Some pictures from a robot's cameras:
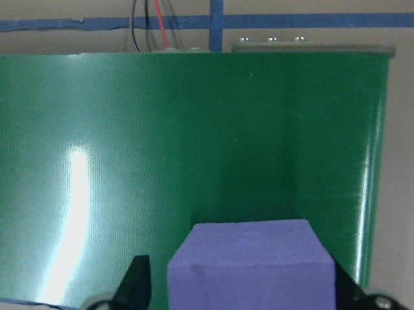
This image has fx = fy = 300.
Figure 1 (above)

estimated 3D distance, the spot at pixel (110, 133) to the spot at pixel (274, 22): 0.143 meters.
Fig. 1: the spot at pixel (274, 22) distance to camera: 0.220 meters.
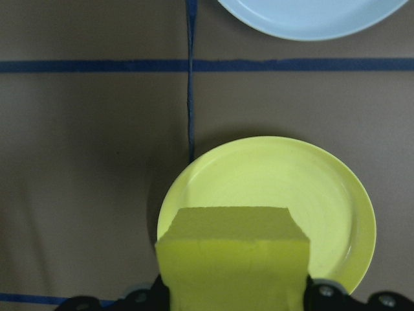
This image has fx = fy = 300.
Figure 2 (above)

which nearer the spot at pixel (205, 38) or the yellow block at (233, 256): The yellow block at (233, 256).
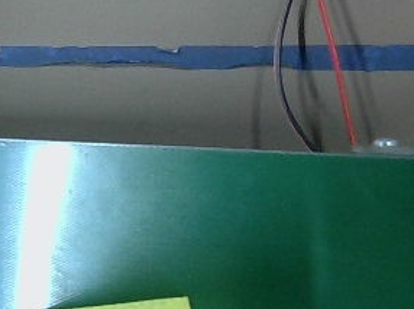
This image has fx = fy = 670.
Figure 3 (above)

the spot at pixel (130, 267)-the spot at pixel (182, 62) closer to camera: The spot at pixel (130, 267).
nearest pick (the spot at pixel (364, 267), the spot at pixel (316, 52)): The spot at pixel (364, 267).
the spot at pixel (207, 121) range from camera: 0.288 meters.
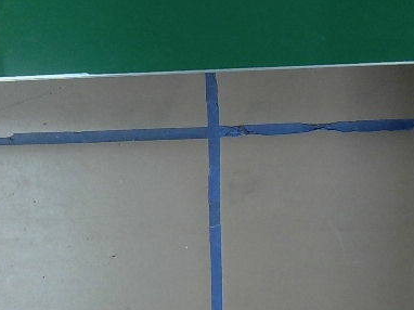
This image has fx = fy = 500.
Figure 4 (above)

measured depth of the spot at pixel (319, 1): 0.367 meters.
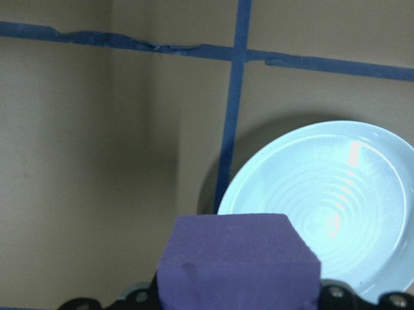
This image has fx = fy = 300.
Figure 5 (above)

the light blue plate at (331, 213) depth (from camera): 0.259 meters.
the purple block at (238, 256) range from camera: 0.114 meters.
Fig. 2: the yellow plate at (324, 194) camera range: 0.255 meters.
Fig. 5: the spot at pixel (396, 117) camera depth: 0.246 meters.
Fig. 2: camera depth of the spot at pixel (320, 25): 0.223 meters.
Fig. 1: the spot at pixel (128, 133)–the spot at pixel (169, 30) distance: 0.105 meters.
